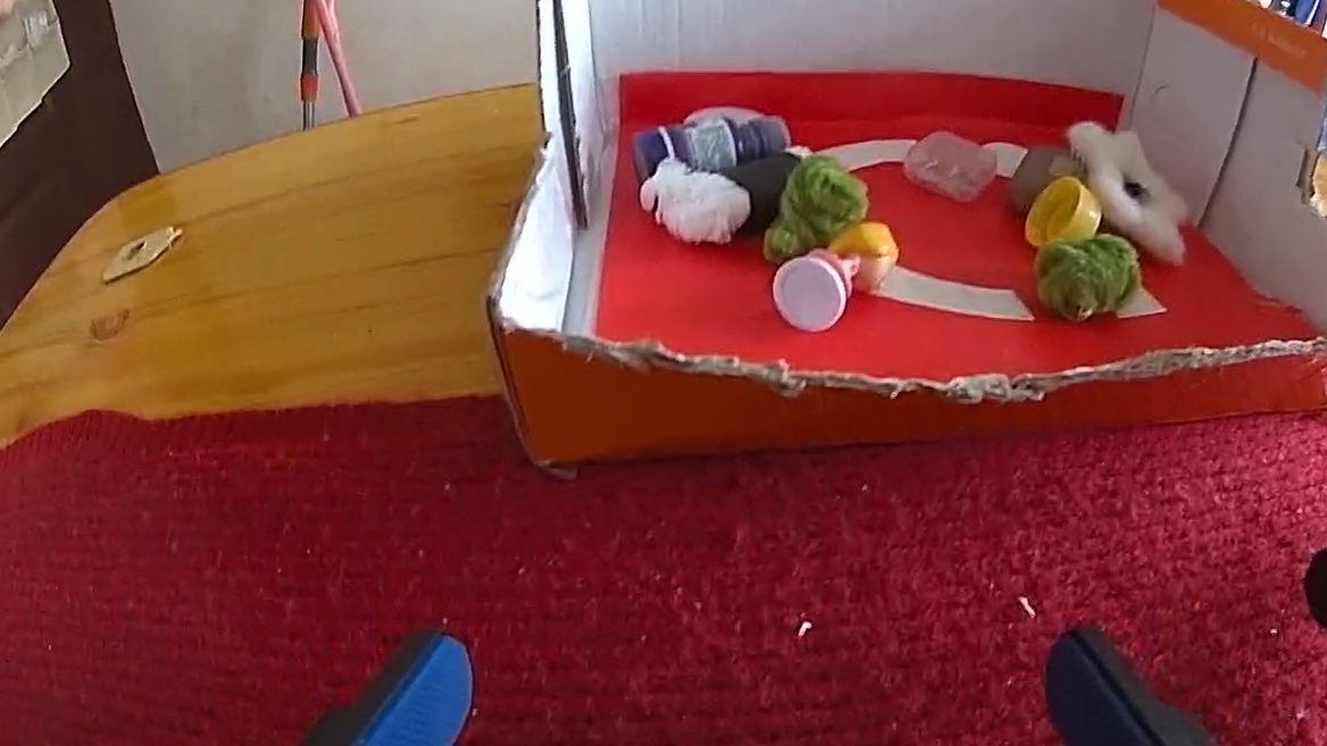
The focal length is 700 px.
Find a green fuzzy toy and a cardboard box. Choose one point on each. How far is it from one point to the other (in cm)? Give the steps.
Green fuzzy toy: pixel (820, 202), depth ≈ 20.2 cm
Cardboard box: pixel (1224, 90), depth ≈ 22.6 cm
Offset across the image ≈ 20.1 cm
Depth offset = 22.6 − 20.2 = 2.4 cm
Total distance = √(offset across the image² + depth offset²) = √(20.1² + 2.4²) = 20.2 cm
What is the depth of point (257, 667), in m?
0.121
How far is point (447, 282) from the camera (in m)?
0.225
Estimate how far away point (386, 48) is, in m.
1.002
